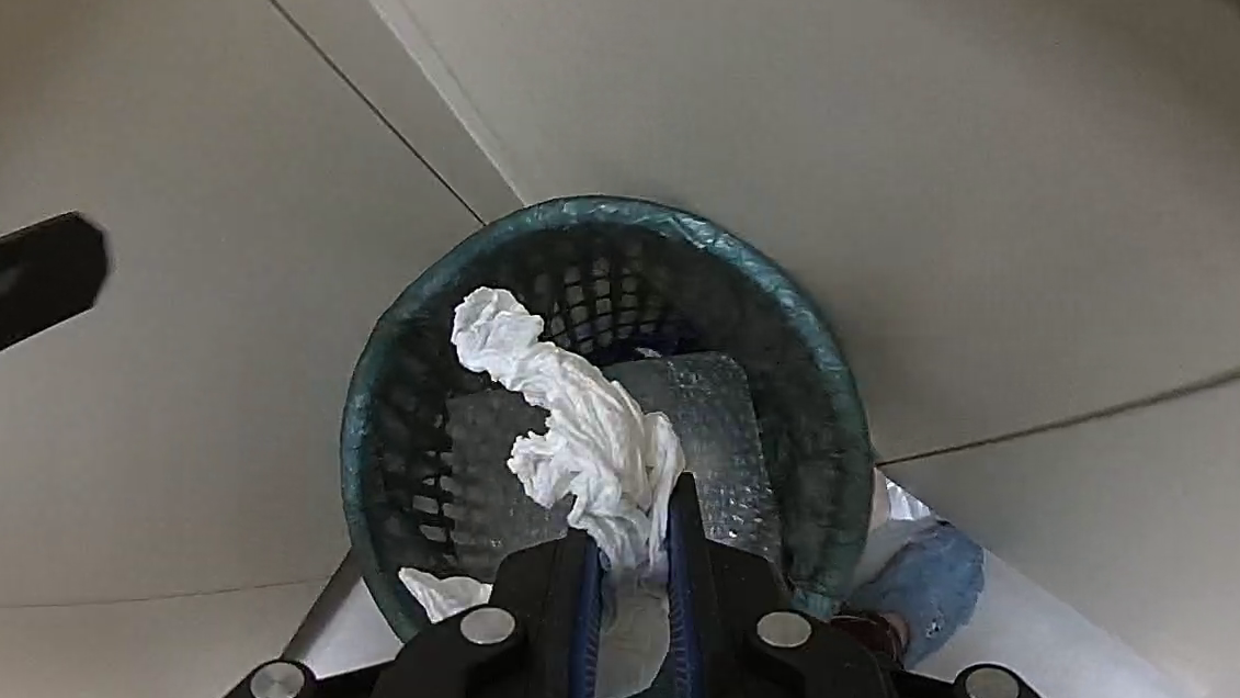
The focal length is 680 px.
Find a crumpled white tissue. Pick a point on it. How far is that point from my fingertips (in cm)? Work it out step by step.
Where the fingertips would meet: at (645, 519), depth ≈ 12.9 cm
Crumpled white tissue: at (578, 407), depth ≈ 12.7 cm
Forward = object depth − fingertip depth = 12.7 − 12.9 = -0.2 cm
Right of the fingertips ≈ -1.3 cm
Down from the fingertips ≈ -2.2 cm
Total distance = √(forward² + right² + down²) = √((-0.2)² + (-1.3)² + (-2.2)²) = 2.6 cm
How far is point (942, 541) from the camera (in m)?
0.732
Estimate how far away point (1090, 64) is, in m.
0.099
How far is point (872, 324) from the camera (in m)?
0.318
